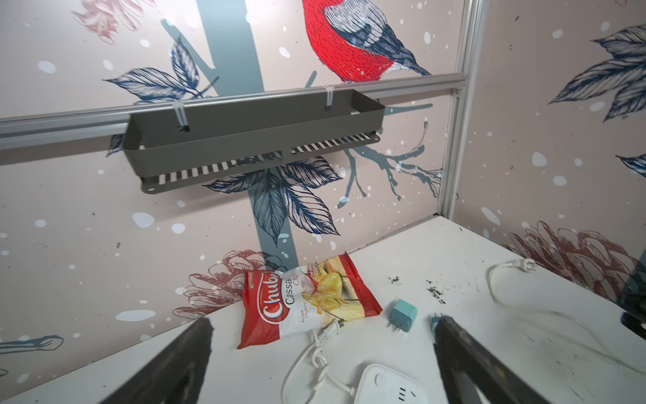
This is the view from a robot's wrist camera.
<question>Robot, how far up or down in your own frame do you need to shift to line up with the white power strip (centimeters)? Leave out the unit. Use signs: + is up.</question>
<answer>-30.8</answer>
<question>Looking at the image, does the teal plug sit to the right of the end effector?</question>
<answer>yep</answer>
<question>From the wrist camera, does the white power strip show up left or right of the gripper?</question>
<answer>right</answer>
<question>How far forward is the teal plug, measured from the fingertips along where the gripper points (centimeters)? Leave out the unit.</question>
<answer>24.2</answer>
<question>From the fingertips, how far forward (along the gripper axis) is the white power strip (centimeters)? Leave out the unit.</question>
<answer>12.6</answer>
